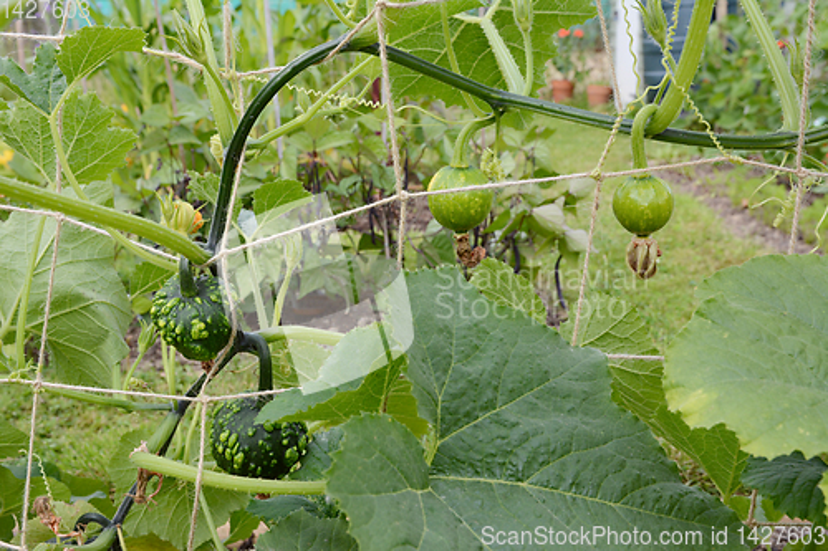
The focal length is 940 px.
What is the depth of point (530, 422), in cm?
55.0
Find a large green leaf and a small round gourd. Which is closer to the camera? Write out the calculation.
Large green leaf: pixel (507, 442), depth ≈ 54.7 cm
Small round gourd: pixel (255, 440), depth ≈ 60.5 cm
Compare the depths: 54.7 < 60.5
Closer: large green leaf
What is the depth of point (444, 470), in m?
0.543
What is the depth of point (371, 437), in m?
0.500
